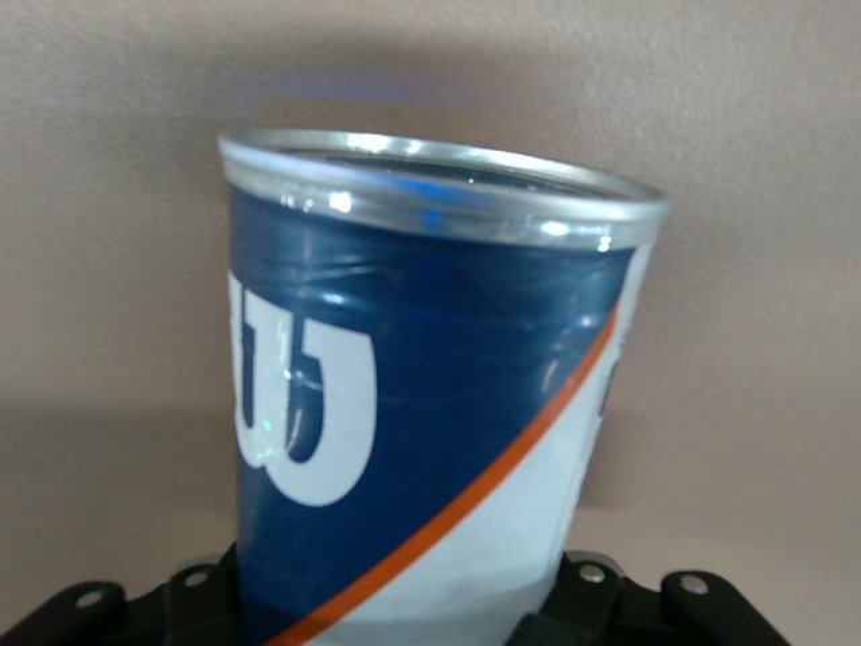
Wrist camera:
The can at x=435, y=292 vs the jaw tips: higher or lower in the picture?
Higher.

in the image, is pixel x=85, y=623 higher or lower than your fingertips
Lower.

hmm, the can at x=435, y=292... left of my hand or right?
Right.

